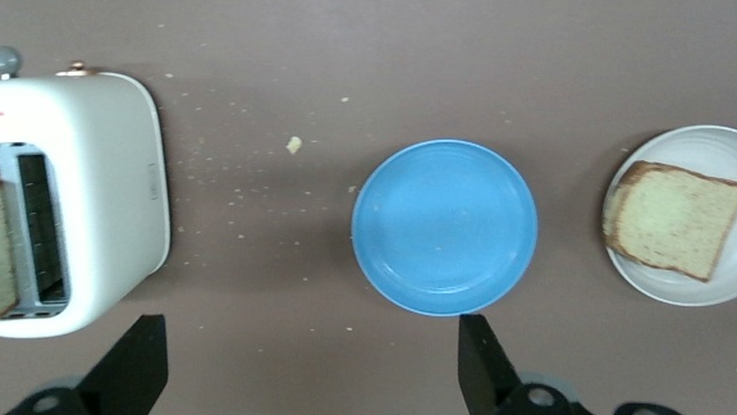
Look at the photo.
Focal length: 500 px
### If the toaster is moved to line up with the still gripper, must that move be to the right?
yes

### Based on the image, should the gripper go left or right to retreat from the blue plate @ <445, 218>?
left

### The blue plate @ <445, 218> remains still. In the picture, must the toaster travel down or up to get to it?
down

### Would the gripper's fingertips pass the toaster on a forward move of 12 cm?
no

